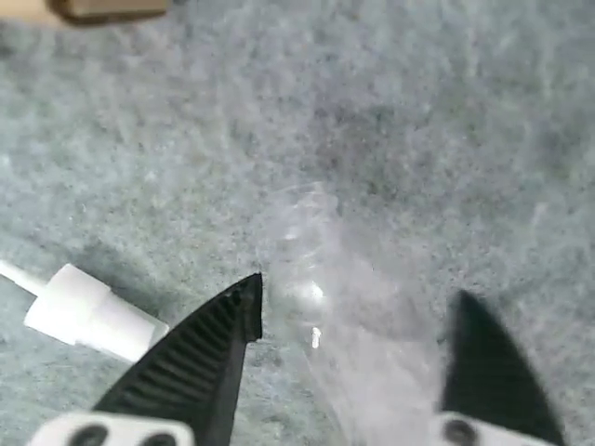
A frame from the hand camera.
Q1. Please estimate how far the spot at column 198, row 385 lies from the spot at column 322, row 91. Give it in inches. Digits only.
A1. 3.2

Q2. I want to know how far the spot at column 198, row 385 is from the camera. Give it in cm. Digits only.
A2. 8.9

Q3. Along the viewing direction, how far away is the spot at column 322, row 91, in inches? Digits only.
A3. 4.7

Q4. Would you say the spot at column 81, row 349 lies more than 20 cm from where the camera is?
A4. no

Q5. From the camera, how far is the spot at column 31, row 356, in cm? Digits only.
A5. 16.9

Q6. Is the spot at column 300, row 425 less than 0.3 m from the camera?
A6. yes

